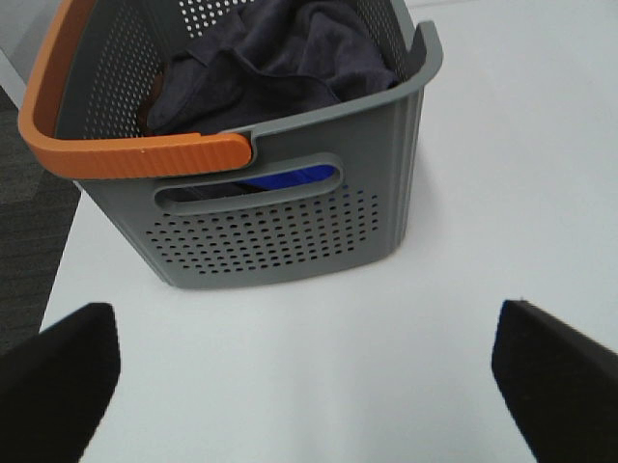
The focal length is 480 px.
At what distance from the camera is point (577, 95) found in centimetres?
52.5

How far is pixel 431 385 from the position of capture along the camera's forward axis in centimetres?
35.0

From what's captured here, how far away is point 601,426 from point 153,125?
1.489ft

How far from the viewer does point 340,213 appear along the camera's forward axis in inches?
13.59

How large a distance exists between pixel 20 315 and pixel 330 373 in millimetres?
1197

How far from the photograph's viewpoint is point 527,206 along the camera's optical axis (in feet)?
1.442

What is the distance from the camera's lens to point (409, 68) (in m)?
0.339

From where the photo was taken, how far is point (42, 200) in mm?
1526

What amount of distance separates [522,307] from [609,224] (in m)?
0.372

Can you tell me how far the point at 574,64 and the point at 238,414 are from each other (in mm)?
527

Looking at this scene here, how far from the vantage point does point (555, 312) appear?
1.226 feet

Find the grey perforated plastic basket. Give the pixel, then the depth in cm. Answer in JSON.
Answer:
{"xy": [291, 232], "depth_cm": 35.6}

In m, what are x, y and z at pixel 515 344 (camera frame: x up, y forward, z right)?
(-0.031, 0.111, 0.048)

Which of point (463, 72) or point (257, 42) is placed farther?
point (463, 72)

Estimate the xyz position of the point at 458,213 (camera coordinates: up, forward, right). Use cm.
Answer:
(-0.3, 44.4, 14.1)

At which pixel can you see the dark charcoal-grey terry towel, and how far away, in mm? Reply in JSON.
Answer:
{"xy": [281, 58], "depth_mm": 500}

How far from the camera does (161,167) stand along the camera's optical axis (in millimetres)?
271

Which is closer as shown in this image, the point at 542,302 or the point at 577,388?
the point at 577,388

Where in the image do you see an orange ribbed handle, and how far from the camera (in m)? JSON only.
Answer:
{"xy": [146, 153], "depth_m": 0.264}

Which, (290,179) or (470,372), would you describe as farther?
(290,179)
